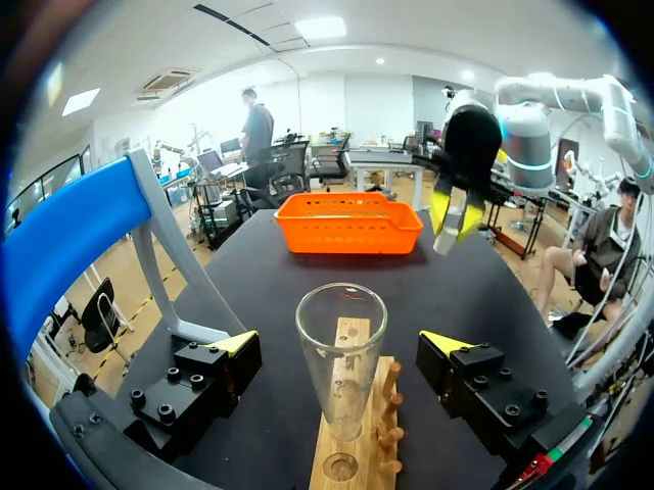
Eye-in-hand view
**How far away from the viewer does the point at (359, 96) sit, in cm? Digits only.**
395.2

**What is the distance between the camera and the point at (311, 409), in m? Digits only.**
0.193

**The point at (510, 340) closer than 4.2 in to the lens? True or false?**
False.

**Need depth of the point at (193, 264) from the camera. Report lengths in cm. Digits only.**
18.2

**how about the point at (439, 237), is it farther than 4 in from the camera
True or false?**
True.

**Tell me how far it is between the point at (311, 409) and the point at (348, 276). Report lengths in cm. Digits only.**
24.2

